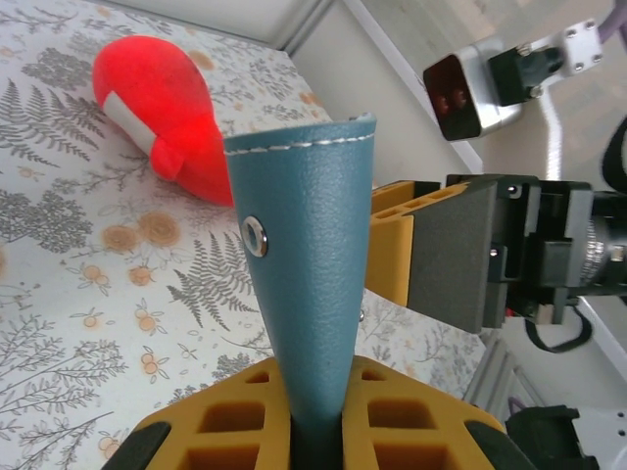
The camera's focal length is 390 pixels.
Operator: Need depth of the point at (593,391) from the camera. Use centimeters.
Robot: 69.9
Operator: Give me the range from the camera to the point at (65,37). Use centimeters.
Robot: 42.8
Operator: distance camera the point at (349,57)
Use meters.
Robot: 0.822
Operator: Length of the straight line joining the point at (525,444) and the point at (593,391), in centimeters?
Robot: 41.9
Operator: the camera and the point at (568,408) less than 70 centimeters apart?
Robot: Yes
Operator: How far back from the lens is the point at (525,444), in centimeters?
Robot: 40.4
